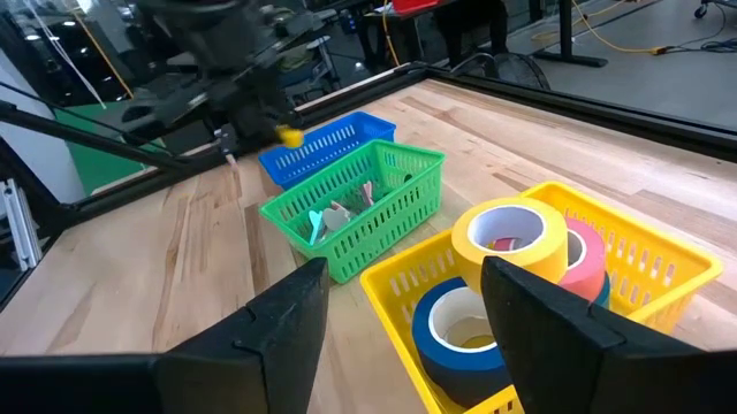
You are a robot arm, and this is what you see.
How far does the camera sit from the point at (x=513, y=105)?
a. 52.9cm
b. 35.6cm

a.

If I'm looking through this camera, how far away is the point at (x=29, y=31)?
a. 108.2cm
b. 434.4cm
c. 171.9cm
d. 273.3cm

d.

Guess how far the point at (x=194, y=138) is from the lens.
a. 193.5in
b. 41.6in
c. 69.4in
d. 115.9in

b.

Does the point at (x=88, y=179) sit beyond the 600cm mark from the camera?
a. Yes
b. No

b.

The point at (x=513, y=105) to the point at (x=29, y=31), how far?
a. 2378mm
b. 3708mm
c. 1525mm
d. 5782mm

b.

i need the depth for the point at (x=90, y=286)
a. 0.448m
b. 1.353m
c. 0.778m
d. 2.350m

a.

